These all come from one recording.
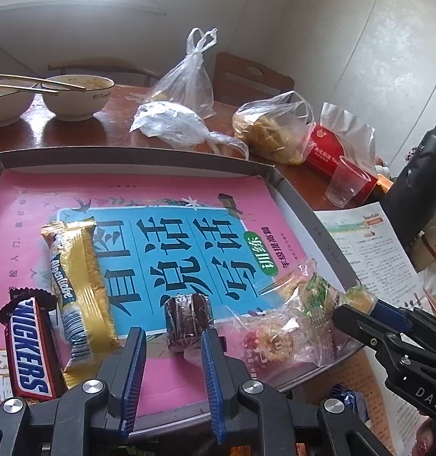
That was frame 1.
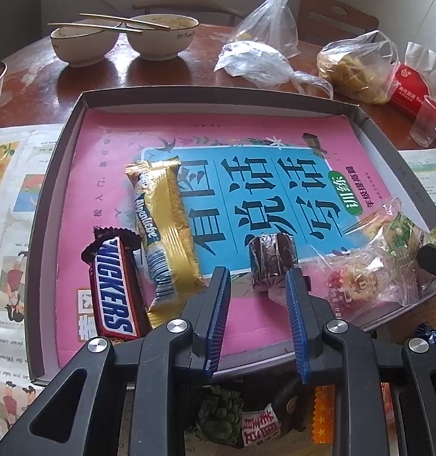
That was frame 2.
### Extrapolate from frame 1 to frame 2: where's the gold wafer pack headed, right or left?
right

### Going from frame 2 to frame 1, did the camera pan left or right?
right

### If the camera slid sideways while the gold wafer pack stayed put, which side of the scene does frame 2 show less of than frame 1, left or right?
right

